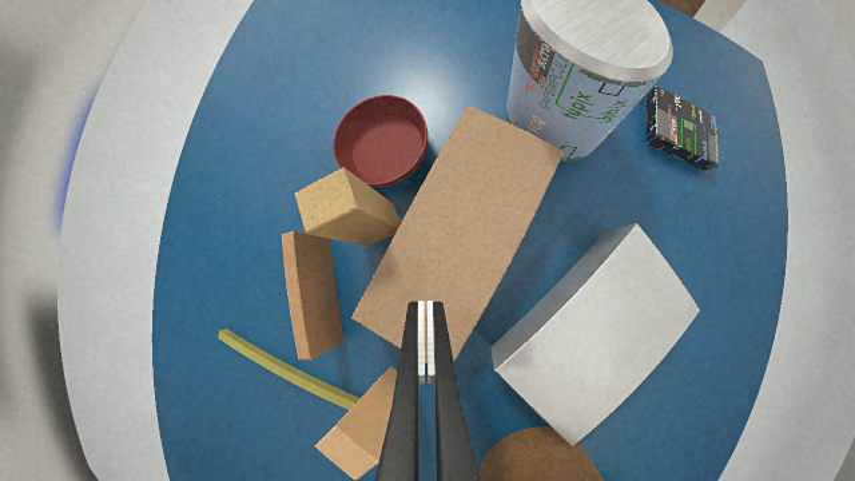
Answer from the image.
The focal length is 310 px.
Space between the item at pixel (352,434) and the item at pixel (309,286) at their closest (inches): 1.4
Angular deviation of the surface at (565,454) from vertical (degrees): 2
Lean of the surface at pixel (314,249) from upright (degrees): 0
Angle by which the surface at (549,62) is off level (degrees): 90
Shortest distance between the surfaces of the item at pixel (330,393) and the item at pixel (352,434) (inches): 0.3
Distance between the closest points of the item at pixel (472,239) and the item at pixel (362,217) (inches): 0.3
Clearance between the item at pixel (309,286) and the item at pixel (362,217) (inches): 1.0
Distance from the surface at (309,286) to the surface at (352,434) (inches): 3.7
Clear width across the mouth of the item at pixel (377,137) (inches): 2.5
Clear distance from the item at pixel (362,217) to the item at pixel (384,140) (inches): 0.3
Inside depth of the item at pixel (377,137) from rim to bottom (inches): 0.8
